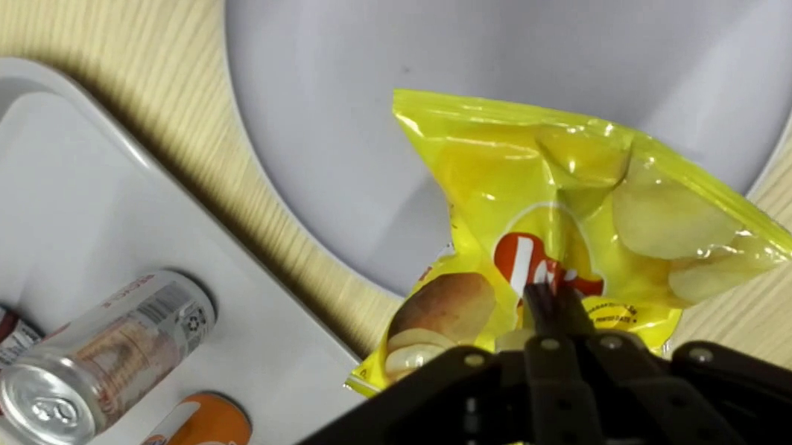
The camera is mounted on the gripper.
1. Which direction of camera yaw, right or left, would take the plate at (686, 69) farther from the middle of the image?
left
2. Would the plate at (686, 69) mostly fit inside a crop of the image's right half?
yes
